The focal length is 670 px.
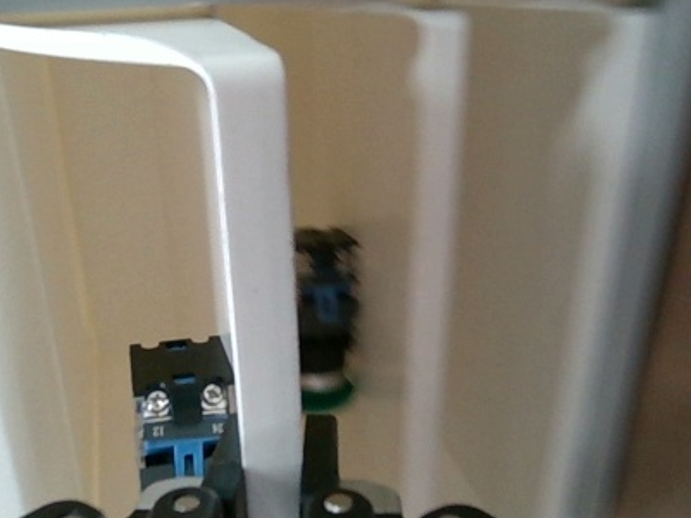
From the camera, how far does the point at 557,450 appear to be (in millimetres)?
273

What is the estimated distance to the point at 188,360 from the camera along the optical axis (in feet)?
0.651

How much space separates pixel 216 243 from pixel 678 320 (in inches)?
6.50

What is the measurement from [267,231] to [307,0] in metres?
0.067

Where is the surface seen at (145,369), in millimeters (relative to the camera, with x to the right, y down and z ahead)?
(-59, 32, 196)

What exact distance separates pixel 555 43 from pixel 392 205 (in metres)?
0.079

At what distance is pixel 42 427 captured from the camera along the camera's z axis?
0.231m

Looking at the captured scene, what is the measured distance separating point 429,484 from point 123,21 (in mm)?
194

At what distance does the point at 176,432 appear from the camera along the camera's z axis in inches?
6.99

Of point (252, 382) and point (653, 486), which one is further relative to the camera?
point (653, 486)

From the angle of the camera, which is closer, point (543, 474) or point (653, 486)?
point (653, 486)

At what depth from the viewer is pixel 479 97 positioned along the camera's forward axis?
0.912ft

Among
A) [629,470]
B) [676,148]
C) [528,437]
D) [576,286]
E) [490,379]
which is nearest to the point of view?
[676,148]

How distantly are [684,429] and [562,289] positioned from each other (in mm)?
62

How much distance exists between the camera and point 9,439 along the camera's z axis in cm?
18.6

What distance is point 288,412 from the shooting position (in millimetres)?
136

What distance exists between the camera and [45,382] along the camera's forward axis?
0.247m

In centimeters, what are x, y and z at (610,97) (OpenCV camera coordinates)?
(8.6, -5.2, 21.6)

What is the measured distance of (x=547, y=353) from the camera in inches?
10.60

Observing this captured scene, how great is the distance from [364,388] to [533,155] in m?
0.118

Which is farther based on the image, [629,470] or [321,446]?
[629,470]

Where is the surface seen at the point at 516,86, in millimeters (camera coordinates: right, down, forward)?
(65, -66, 255)

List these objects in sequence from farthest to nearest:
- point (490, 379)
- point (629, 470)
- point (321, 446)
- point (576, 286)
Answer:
point (490, 379)
point (629, 470)
point (576, 286)
point (321, 446)
